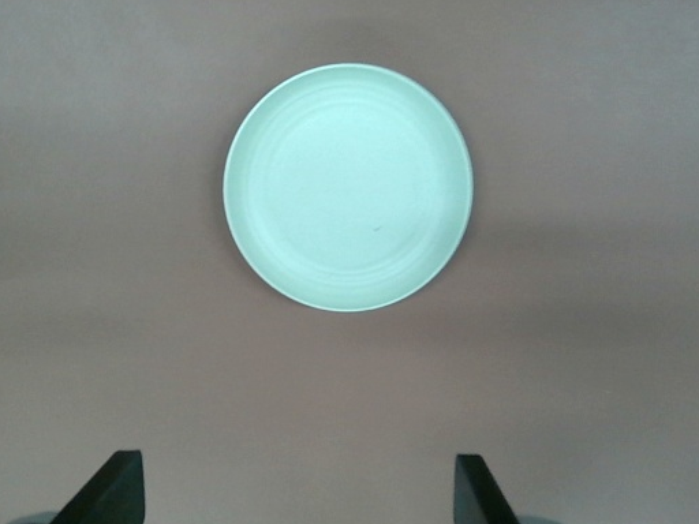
The point at 504,418 lies at roughly 56.6 cm from the camera.
The point at 156,298 sits 52.8 cm from the camera.
The distance separating the green plate @ 347,187 and the point at 34,306 is roughly 34.0 cm.
The Euclidean distance from the point at 504,418 to the point at 296,517 measures 26.0 cm.
In this image, the depth of the green plate @ 347,187 is roughly 50.0 cm.
Looking through the camera, the point at 296,517 is about 59.4 cm away.
The point at 397,269 and the point at 156,298 sit about 24.4 cm from each other.
Judging by eye, the point at 397,269 is 51.4 cm from the camera.
